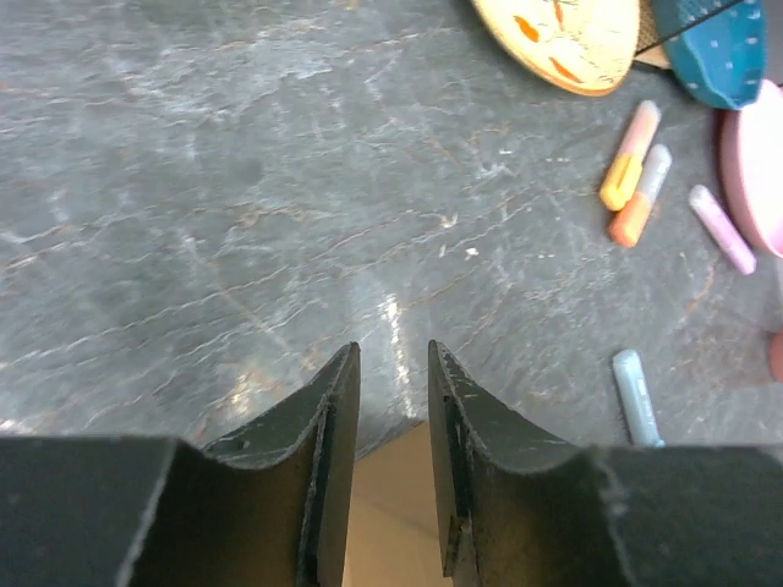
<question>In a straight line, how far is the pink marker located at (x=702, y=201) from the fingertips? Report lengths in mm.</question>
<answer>roughly 428 millimetres</answer>
